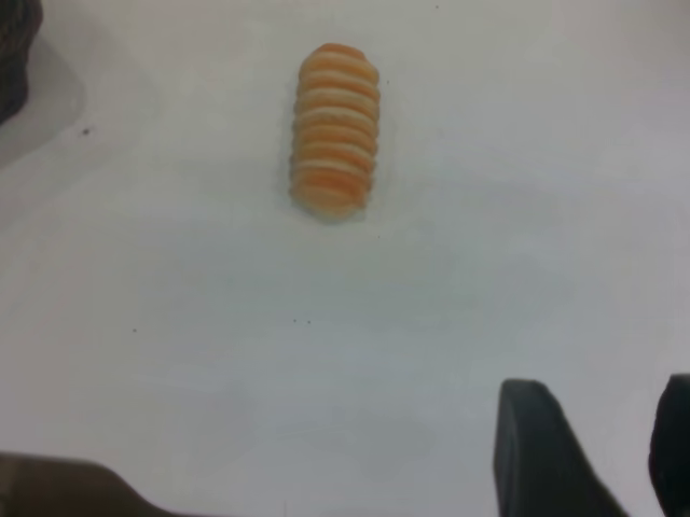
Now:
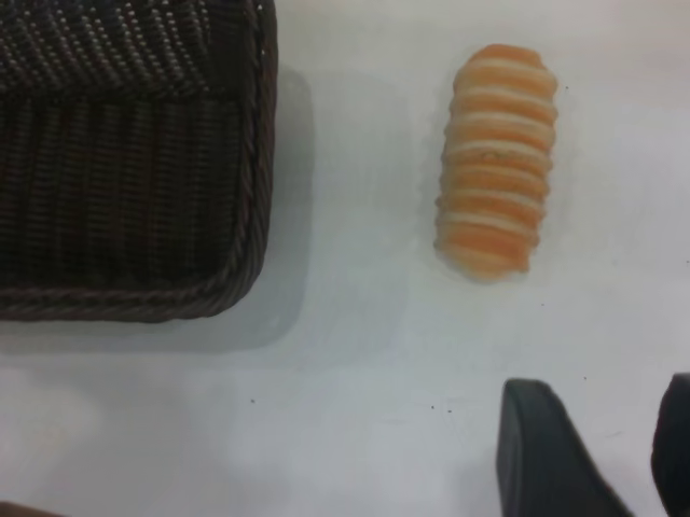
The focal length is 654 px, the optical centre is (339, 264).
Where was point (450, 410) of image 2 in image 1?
[307, 323]
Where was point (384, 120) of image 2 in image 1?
[244, 105]
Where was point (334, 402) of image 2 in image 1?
[208, 324]
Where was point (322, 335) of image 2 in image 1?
[196, 272]
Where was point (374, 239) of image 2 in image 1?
[239, 195]
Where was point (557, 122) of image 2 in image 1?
[381, 102]
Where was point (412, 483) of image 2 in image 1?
[278, 382]
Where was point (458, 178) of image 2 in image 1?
[306, 136]
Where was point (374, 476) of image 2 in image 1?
[245, 380]
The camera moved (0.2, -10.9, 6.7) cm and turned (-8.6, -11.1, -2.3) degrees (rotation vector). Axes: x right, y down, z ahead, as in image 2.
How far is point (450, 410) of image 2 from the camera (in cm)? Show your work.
Same point in image 1: (307, 323)
Lens distortion: small
With the camera's turn undone = (307, 323) rotated by (8.6, 11.1, 2.3) degrees = (434, 226)
Disparity in y = 226 - 410 = -184 px
Pixels from centre = 226 - 264 = -38 px
Depth = (focal length * move down - pixels from centre * move ahead) / disparity = (654 * (-10.9) - (-38) * 6.7) / (-184) = (-7128.6 - (-254.6)) / (-184) = -6874 / (-184) = 37.4 cm
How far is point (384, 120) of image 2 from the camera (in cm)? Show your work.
Same point in image 1: (244, 105)
Lens distortion: small
With the camera's turn undone = (244, 105) rotated by (8.6, 11.1, 2.3) degrees = (379, -3)
Disparity in y = -3 - 120 = -123 px
Pixels from centre = -3 - 264 = -267 px
Depth = (focal length * move down - pixels from centre * move ahead) / disparity = (654 * (-10.9) - (-267) * 6.7) / (-123) = (-7128.6 - (-1788.9)) / (-123) = -5339.7 / (-123) = 43.4 cm
